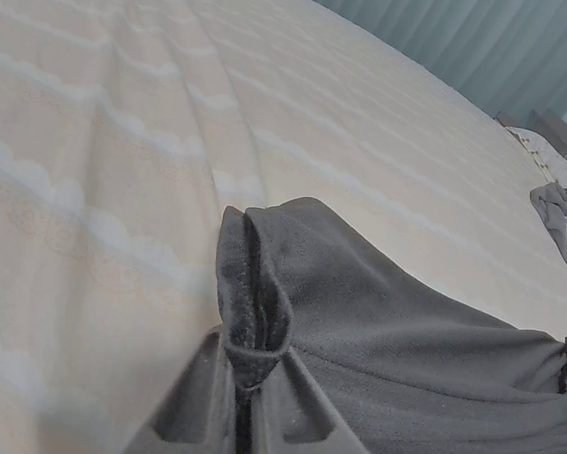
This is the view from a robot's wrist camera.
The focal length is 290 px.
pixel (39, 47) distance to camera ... 157 mm
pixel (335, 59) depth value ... 470 mm
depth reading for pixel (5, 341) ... 78 mm
